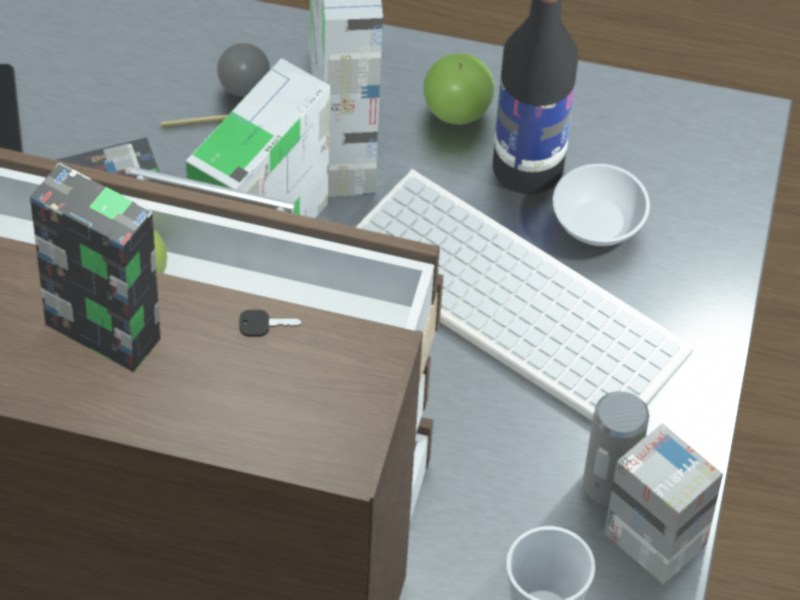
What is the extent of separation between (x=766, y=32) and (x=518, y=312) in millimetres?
1257

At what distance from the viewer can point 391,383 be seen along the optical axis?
2.439 meters

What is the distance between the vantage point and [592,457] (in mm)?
2817

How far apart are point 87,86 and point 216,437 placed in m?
0.833

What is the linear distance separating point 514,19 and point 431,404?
1281 millimetres

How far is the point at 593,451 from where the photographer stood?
280.8cm

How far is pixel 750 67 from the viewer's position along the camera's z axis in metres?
4.069

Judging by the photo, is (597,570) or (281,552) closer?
(281,552)

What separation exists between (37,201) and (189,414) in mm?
231

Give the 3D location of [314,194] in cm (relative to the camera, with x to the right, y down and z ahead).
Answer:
(-8.8, -10.8, 301.7)

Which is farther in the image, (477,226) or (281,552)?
(477,226)

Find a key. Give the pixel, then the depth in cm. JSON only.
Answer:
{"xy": [261, 323], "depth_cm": 246.4}

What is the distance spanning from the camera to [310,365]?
2447 mm

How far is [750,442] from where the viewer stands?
372.6cm

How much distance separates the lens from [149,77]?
10.339 feet

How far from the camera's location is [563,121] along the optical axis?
9.831 ft

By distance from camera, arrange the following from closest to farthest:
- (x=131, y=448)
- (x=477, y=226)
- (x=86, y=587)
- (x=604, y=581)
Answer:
(x=131, y=448) < (x=86, y=587) < (x=604, y=581) < (x=477, y=226)

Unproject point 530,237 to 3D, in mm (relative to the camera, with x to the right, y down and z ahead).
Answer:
(135, -65, 3049)
